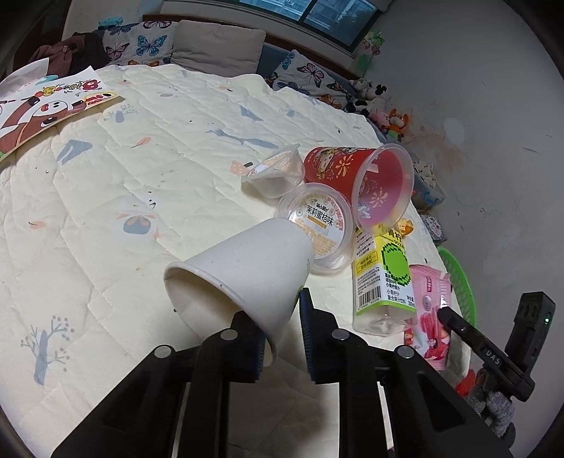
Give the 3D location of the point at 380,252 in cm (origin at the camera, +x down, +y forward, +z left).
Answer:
(1.1, 19.3, -9.5)

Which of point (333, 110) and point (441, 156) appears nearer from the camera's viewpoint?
point (333, 110)

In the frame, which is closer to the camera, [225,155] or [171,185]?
[171,185]

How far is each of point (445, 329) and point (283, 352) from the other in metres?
0.198

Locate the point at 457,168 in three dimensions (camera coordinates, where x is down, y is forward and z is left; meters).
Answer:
(-0.416, 0.904, -1.019)

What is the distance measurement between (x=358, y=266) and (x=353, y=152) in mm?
113

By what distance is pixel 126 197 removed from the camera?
156mm

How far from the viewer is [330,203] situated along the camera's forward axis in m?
0.174

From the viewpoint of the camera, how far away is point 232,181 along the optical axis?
21.9 centimetres

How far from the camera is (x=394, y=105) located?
4.210 feet

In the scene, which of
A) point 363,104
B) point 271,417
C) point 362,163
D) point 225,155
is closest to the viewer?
point 271,417

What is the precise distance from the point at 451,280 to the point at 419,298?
490mm

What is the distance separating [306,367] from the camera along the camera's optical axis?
0.146m

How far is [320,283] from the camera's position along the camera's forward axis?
7.74 inches

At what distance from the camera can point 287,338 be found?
15.5 centimetres

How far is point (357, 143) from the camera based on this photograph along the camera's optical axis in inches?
18.59

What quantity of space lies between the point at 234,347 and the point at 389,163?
0.721 ft

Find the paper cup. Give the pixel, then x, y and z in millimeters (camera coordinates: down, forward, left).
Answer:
(243, 268), at (12, 95, 17)
